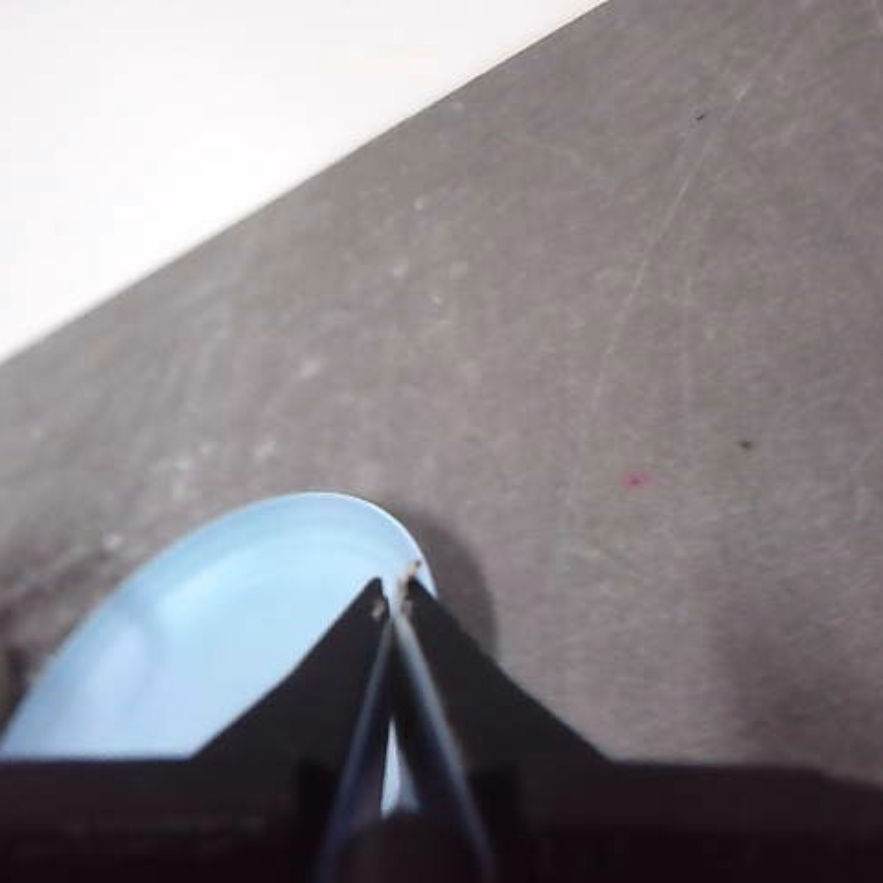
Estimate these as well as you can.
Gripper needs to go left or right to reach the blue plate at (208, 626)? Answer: left
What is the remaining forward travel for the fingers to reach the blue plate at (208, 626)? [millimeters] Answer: 184
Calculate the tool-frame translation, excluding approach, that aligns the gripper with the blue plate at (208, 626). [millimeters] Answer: 78 left; 129 down
